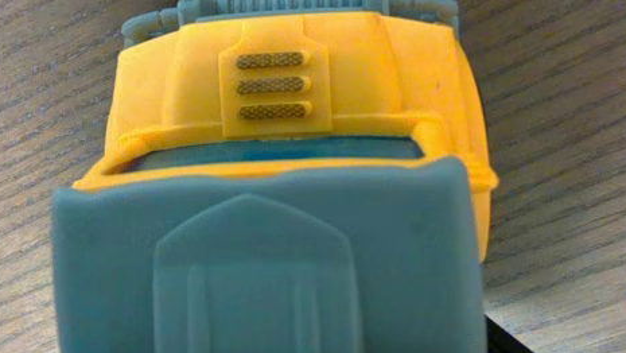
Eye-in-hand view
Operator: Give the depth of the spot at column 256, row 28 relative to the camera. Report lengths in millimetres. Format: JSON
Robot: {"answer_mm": 71}
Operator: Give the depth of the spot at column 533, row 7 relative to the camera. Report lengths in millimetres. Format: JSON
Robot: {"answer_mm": 93}
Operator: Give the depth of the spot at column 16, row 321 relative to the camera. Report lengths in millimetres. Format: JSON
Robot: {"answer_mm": 117}
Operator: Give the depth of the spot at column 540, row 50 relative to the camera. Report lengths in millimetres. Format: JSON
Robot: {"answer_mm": 95}
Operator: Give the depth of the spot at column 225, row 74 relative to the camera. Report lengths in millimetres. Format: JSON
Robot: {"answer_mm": 70}
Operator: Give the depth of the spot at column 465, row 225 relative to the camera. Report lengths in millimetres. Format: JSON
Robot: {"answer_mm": 59}
